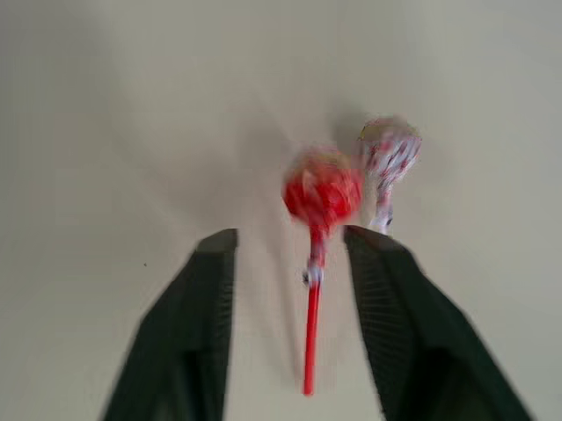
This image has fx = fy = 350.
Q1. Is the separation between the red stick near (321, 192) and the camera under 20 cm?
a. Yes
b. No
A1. a

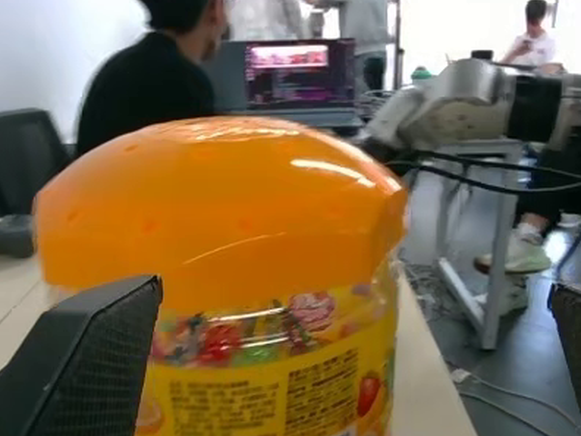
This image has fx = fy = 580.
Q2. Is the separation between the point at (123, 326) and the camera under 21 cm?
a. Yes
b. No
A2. a

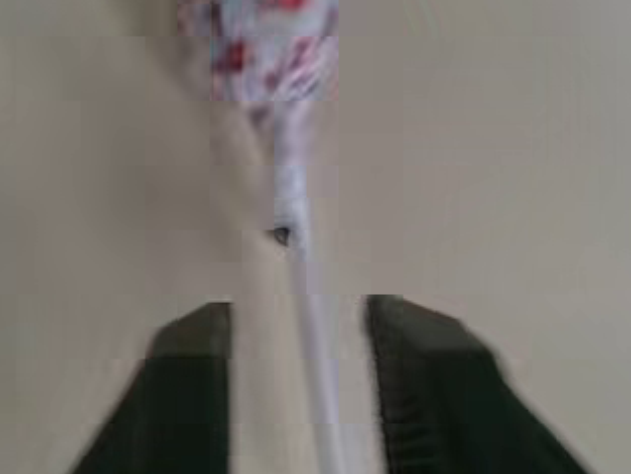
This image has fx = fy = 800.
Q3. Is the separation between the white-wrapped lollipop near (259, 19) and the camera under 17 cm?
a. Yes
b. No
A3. a

